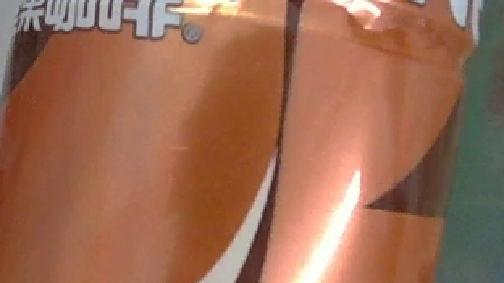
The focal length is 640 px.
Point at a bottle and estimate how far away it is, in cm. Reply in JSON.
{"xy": [210, 225], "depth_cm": 6.2}
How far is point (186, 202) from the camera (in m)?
0.063
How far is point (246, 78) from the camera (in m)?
0.064
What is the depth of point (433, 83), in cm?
7.1
